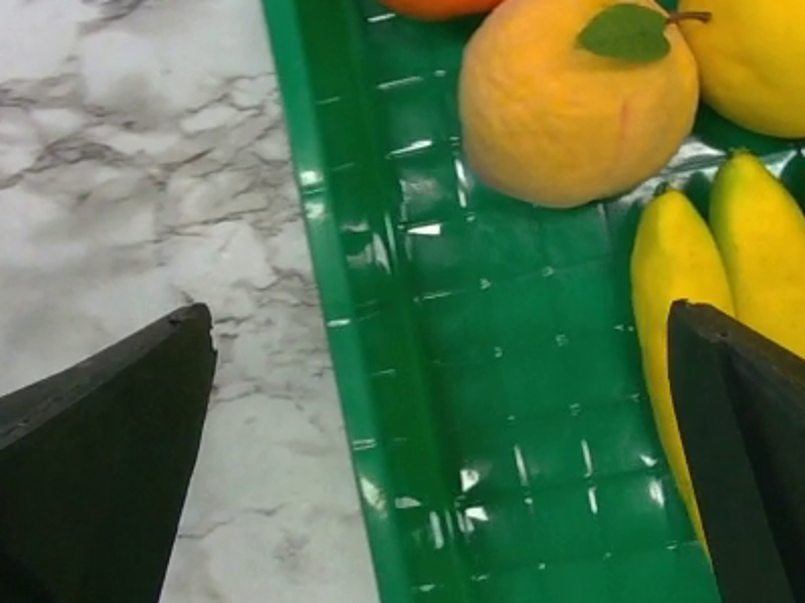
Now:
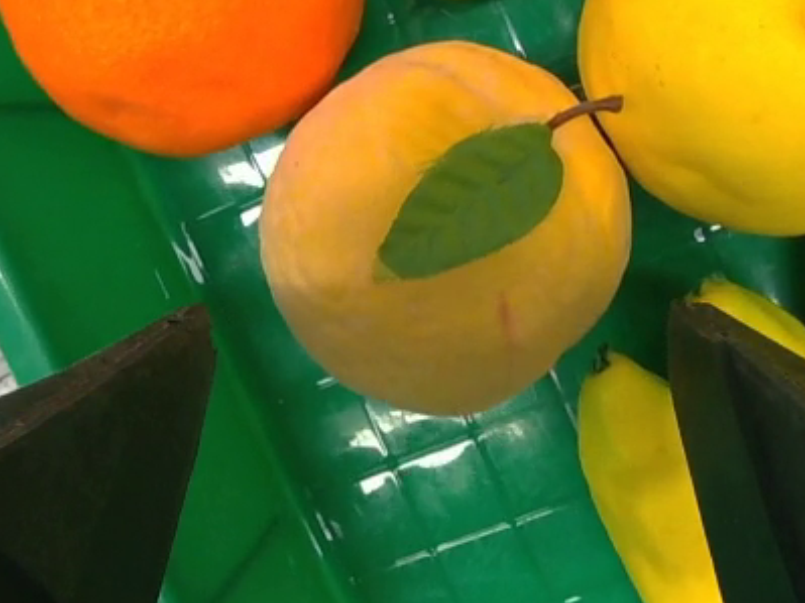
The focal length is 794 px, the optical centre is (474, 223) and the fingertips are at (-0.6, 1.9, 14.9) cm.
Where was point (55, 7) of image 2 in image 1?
out of view
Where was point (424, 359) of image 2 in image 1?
[567, 136]
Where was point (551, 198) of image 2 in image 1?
[664, 53]
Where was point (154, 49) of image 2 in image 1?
out of view
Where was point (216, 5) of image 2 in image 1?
out of view
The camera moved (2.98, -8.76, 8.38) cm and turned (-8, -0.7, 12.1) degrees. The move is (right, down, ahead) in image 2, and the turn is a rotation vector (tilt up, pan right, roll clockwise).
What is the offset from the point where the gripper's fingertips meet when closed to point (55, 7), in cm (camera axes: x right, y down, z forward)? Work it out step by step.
Match in image 1: out of view, so can't triangulate
Estimated depth ≈ 14.2 cm
Right of the camera = (x - centre x) * depth / focal length = (55 - 474) * 14.2 / 794 = -7.5 cm
Down from the camera = (y - centre y) * depth / focal length = (7 - 223) * 14.2 / 794 = -3.9 cm
Offset = (right, down, depth) - fingertips = (-7.5, -3.9, 14.2) - (-0.6, 1.9, 14.9) = (-6.9, -5.8, -0.7) cm
Between the fingers? no
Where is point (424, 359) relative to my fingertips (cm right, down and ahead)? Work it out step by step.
Match in image 1: (567, 136)
Lens distortion: small
Without the rotation = (567, 136) rotated by (8, 0.7, -12.1) degrees = (547, 3)
Shift in y = 3 - 359 = -356 px
Pixels from centre = 3 - 223 = -220 px
Depth = (focal length * move down - pixels from centre * move ahead) / shift = (794 * (-8.76) - (-220) * 8.38) / (-356) = (-6955.44 - (-1843.6)) / (-356) = -5111.84 / (-356) = 14.4 cm
Right of the camera = (x - centre x) * depth / focal length = (424 - 474) * 14.4 / 794 = -0.9 cm
Down from the camera = (y - centre y) * depth / focal length = (359 - 223) * 14.4 / 794 = 2.5 cm
Offset = (right, down, depth) - fingertips = (-0.9, 2.5, 14.4) - (-0.6, 1.9, 14.9) = (-0.3, 0.6, -0.5) cm
Between the fingers? yes
